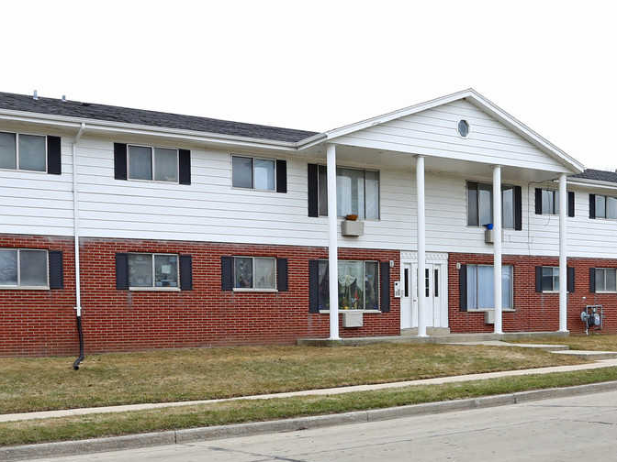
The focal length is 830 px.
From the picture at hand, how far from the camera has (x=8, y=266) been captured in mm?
18661

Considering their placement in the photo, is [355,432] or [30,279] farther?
[30,279]

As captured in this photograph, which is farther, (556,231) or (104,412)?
(556,231)

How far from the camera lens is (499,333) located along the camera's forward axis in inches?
1005

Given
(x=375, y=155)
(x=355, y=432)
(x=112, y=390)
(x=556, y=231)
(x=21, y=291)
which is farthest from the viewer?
(x=556, y=231)

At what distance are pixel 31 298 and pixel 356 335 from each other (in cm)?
954

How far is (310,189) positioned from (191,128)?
4.09 meters

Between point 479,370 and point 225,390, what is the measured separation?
235 inches

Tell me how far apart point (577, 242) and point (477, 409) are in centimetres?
1885

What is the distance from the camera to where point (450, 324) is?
26347 mm

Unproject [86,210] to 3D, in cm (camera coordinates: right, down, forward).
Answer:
(-534, -50, 1970)

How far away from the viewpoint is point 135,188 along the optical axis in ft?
66.8

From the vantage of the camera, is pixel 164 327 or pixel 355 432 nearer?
pixel 355 432

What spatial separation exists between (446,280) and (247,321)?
7260mm

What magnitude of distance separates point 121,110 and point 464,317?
12.5m

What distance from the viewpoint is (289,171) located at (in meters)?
23.2

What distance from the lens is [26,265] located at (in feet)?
61.9

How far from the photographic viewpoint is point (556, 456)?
851 centimetres

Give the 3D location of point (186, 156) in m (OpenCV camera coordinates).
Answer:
(-3.13, -1.93, 21.20)

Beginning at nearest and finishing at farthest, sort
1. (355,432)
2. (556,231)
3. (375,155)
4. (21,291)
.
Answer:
1. (355,432)
2. (21,291)
3. (375,155)
4. (556,231)

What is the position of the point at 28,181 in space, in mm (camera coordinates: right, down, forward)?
(-6479, -1137, 18884)

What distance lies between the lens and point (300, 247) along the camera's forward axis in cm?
2326

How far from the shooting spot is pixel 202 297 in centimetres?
2136
